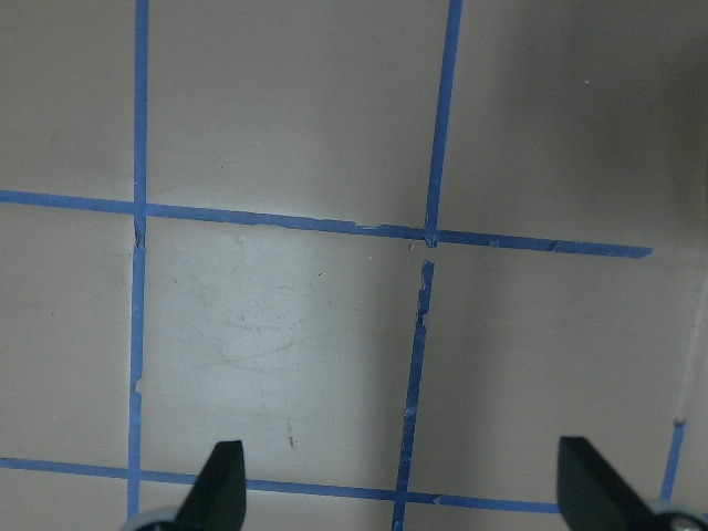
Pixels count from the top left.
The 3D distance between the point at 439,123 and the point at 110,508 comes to 44.9 cm.
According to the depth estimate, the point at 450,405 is 45.2 cm from the camera.
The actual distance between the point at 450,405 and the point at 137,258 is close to 29.7 cm.
